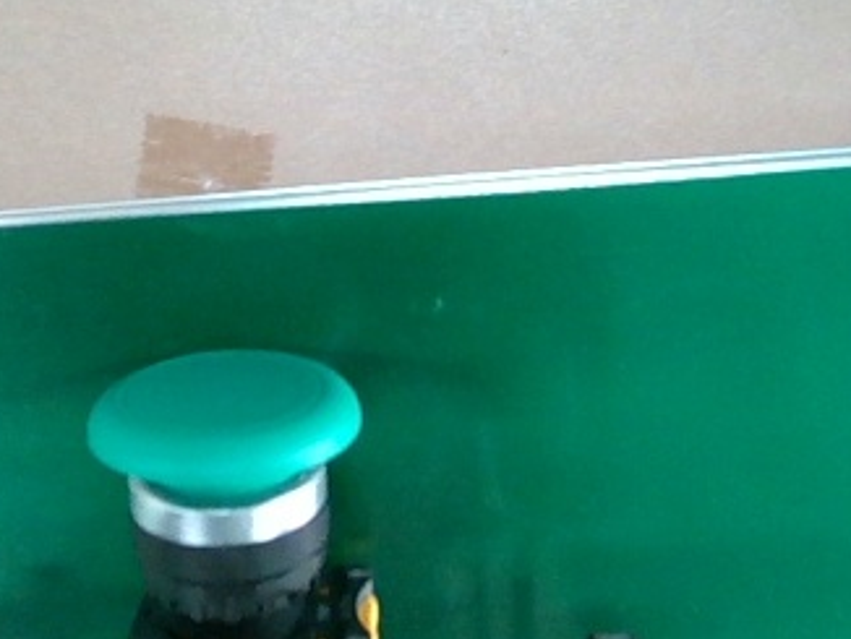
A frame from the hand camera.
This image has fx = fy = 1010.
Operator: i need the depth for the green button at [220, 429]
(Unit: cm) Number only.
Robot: 14.5
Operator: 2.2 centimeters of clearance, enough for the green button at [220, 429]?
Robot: No
